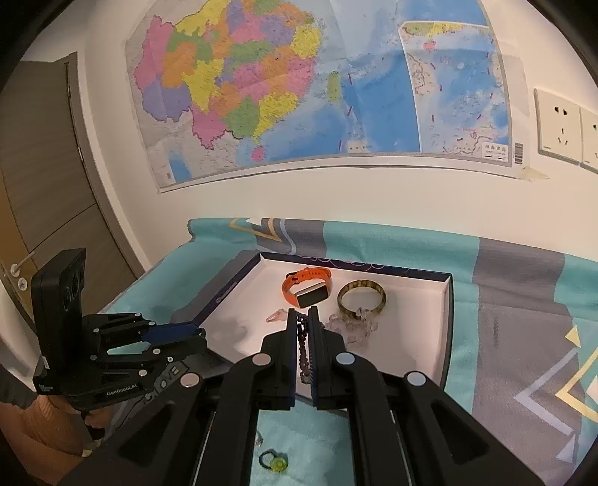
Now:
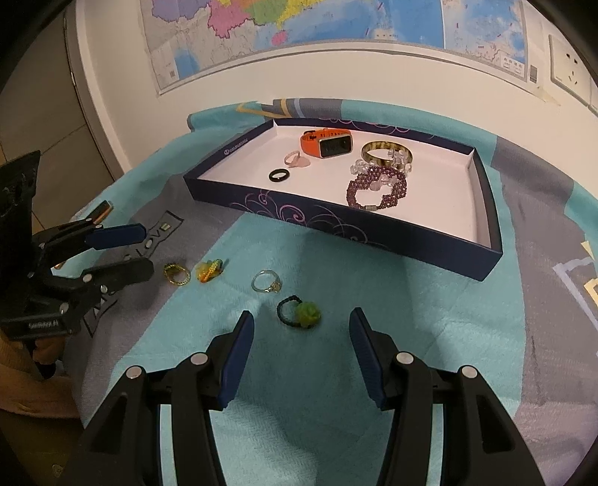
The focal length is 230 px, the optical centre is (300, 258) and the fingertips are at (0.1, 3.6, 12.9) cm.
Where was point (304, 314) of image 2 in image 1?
[274, 465]
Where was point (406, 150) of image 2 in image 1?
[380, 289]
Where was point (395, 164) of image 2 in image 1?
[364, 318]
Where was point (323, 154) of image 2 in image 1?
[301, 306]
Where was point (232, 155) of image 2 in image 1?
[224, 301]
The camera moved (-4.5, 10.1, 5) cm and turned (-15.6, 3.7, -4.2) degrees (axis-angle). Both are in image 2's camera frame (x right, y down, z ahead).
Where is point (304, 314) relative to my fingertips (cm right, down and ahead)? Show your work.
In image 1: (274, 465)
Lens distortion: too large to triangulate
Depth by eye ≈ 12.8 cm
Right of the camera = (x - centre x) * depth / focal length = (304 - 300) * 12.8 / 230 = 0.2 cm
Down from the camera = (y - centre y) * depth / focal length = (314 - 258) * 12.8 / 230 = 3.1 cm
Offset = (right, down, depth) - fingertips = (0.2, 3.1, 12.8) - (0.1, 3.6, 12.9) = (0.1, -0.5, -0.1) cm
Would the fingertips close on that exact spot? yes
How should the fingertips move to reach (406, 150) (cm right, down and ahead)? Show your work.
In image 1: (380, 289)
Lens distortion: too large to triangulate
Depth by eye ≈ 23.5 cm
Right of the camera ≈ 12.8 cm
Down from the camera ≈ -13.2 cm
Offset = (right, down, depth) - fingertips = (12.8, -13.2, 23.5) - (0.1, 3.6, 12.9) = (12.7, -16.8, 10.6) cm
Would the fingertips close on that exact spot? no
